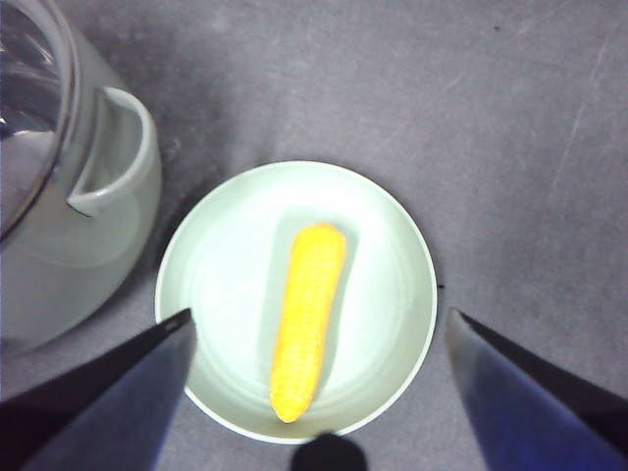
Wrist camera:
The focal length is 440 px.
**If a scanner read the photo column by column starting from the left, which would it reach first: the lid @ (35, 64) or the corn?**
the lid

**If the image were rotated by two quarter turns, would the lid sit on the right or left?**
right

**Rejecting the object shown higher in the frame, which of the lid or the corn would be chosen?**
the corn

